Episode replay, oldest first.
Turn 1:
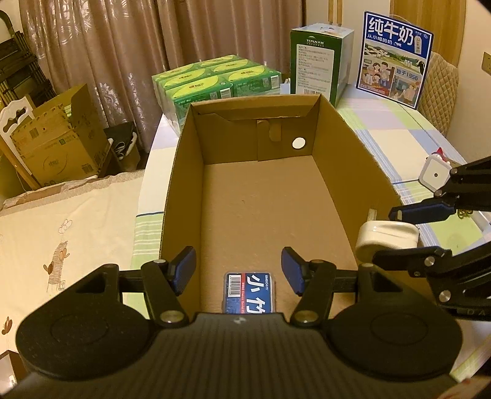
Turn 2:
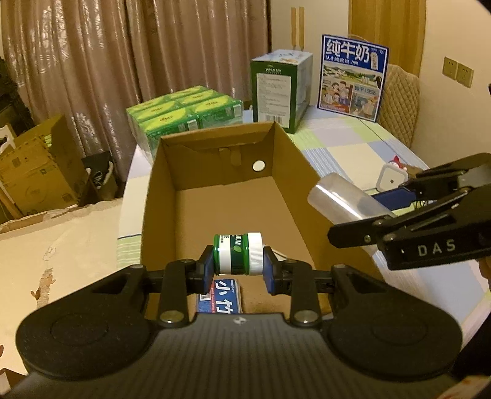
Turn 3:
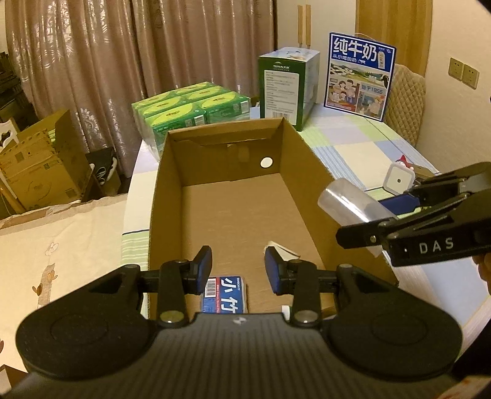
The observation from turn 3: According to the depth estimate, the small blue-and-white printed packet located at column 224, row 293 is 262 millimeters from the camera.
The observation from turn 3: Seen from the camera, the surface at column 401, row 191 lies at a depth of 404 millimeters.
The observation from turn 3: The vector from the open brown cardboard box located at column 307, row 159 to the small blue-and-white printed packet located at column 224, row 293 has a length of 222 millimeters.
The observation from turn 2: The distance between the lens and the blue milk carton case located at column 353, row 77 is 625 millimeters.
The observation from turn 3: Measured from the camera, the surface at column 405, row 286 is 271 millimeters away.
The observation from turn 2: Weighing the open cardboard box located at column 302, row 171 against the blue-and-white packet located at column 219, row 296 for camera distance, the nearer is the blue-and-white packet.
